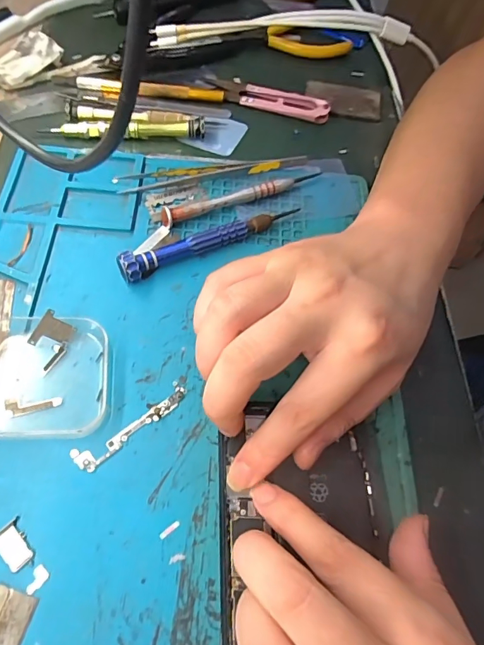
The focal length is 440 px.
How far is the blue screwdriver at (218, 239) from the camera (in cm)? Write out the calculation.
Edge pixels: (116, 262), (298, 210)
True size across the view ≈ 11.8 cm
Size in the image = √((298 − 116)² + (262 − 210)²) = 189 px
Distance from the camera = focal length × true size / size in the image = 440 × 11.8 / 189 = 27.5 cm
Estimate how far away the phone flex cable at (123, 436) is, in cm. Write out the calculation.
Edge pixels: (74, 463), (186, 393)
True size across the view ≈ 6.7 cm
Size in the image = √((186 − 74)² + (463 − 393)²) = 132 px
Distance from the camera = focal length × true size / size in the image = 440 × 6.7 / 132 = 22.3 cm
